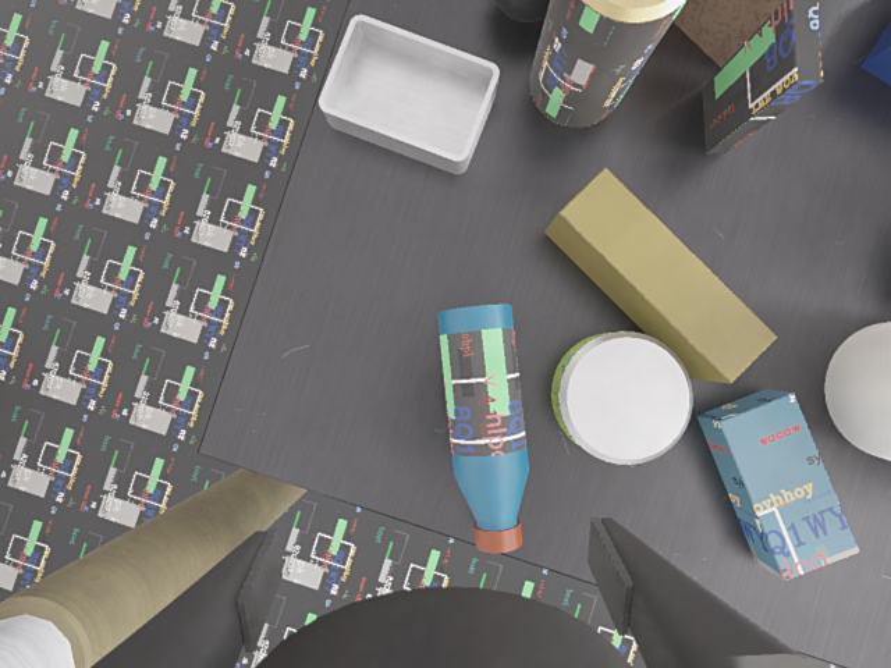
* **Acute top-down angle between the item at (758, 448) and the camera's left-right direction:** 69 deg
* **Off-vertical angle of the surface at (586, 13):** 1 deg
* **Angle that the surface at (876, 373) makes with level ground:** 89 deg
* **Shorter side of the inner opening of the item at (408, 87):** 6.4 cm
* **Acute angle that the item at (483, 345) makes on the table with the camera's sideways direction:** 84 deg
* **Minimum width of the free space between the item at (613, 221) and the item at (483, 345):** 5.7 cm
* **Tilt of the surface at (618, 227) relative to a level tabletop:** 0 deg
